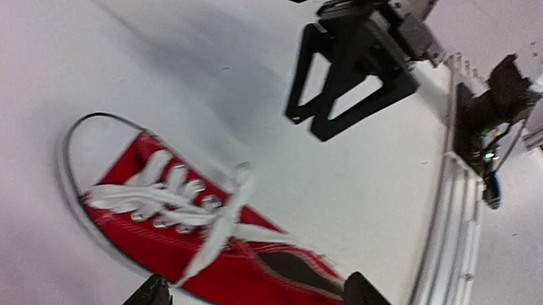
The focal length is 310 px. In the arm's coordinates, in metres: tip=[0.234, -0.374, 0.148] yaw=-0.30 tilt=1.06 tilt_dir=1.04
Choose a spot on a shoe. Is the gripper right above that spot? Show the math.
Shoe: at (190, 230)
Spot straight below the gripper: (197, 293)
Gap right in the image ≈ -0.009 m
Gap up in the image ≈ 0.042 m
Image right, in the arm's axes = (cos(yaw), sin(yaw)) = (cos(-0.30), sin(-0.30)) = (0.955, -0.296)
Image up, in the arm's axes = (-sin(yaw), cos(yaw)) = (0.296, 0.955)
Move = gap right × image right + gap up × image up = -0.009 × (0.955, -0.296) + 0.042 × (0.296, 0.955) = (0.004, 0.043) m
Target = tip + move = (0.234, -0.374) + (0.004, 0.043) = (0.238, -0.331) m
Length of the move = √(0.004² + 0.043²) = 0.043 m
Lined up (within 0.02 m)? 0.043 ≥ 0.02, so no
